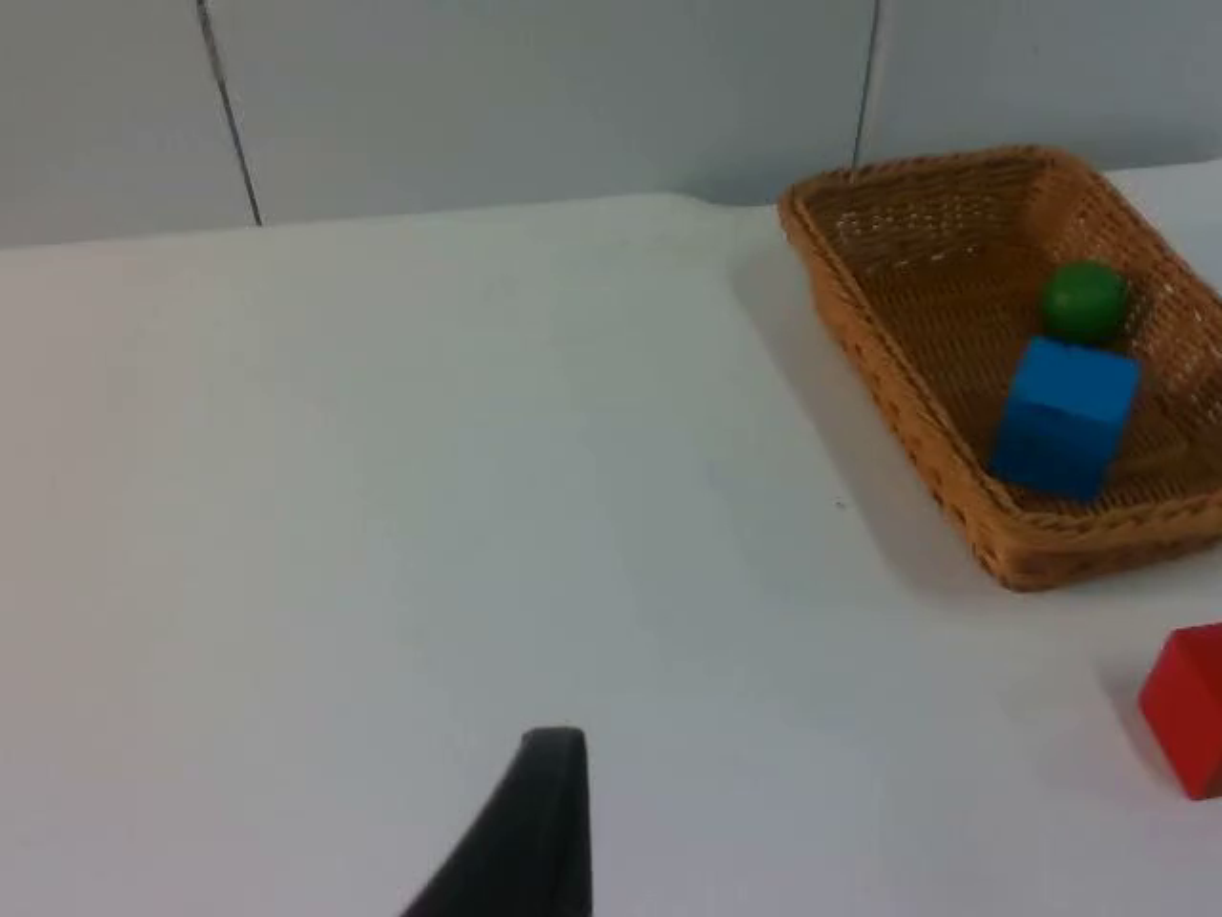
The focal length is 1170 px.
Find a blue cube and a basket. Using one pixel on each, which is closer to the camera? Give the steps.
Blue cube: pixel (1072, 392), depth ≈ 52.8 cm
Basket: pixel (930, 256), depth ≈ 70.3 cm
Depths: 52.8 < 70.3
Answer: blue cube
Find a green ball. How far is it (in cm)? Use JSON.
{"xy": [1083, 295], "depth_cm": 61.7}
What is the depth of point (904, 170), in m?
0.68
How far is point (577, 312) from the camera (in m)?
0.69
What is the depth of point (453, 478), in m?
0.59
